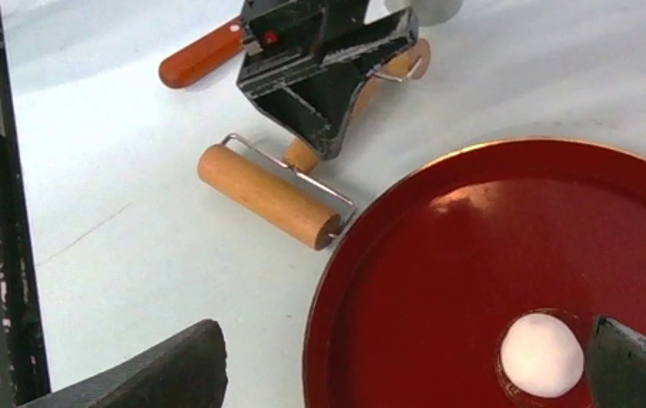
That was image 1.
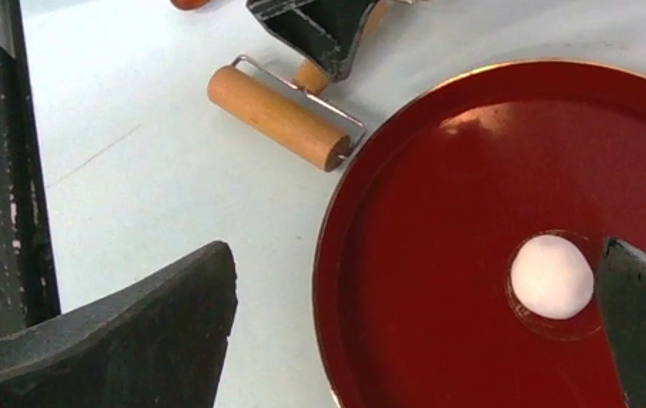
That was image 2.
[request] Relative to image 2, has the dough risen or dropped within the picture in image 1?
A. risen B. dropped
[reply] B
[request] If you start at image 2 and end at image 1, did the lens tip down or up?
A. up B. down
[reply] A
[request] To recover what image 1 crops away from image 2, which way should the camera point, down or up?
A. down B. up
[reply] A
